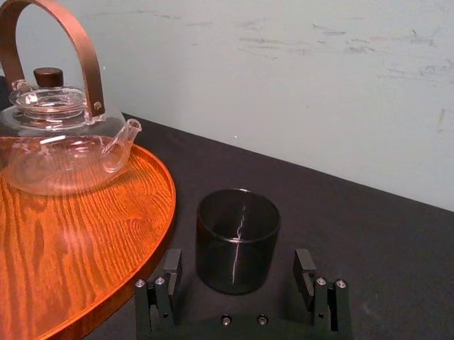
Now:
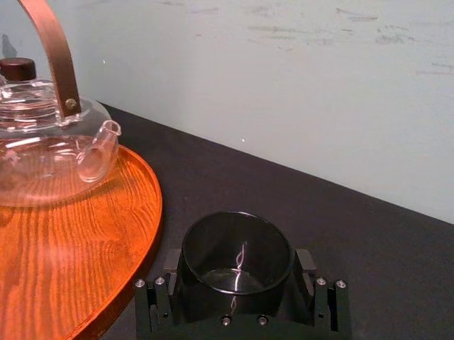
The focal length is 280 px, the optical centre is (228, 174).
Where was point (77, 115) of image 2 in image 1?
[101, 115]
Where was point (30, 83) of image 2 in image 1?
[58, 89]
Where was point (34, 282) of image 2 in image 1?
[79, 251]
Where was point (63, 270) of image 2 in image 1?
[101, 242]
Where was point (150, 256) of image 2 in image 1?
[171, 228]
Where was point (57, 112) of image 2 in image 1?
[85, 113]
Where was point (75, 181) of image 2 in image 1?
[100, 172]
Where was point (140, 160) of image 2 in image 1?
[150, 155]
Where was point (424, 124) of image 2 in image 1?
[386, 117]
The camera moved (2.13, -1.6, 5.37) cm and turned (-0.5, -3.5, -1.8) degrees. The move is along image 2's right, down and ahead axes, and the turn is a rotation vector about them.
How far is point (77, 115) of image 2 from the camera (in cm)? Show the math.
Match in image 1: (101, 115)
Lens distortion: small
Corrected for the turn = (101, 115) rotated by (0.5, 3.5, 1.8) degrees = (123, 110)
Disparity in x = 123 − 77 = 46 px
Pixels from centre = 123 − 228 = -105 px
Depth = (focal length × move right − pixels from centre × move ahead) ÷ disparity = (280 × 2.13 − (-105) × 5.37) ÷ 46 = (596.4 − (-563.85)) ÷ 46 = 1160.25 ÷ 46 = 25.2 cm
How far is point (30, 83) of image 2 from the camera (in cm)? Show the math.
Match in image 1: (58, 89)
Lens distortion: small
Corrected for the turn = (58, 89) rotated by (0.5, 3.5, 1.8) degrees = (83, 84)
Disparity in x = 83 − 30 = 53 px
Pixels from centre = 83 − 228 = -145 px
Depth = (focal length × move right − pixels from centre × move ahead) ÷ disparity = (280 × 2.13 − (-145) × 5.37) ÷ 53 = (596.4 − (-778.65)) ÷ 53 = 1375.05 ÷ 53 = 25.9 cm
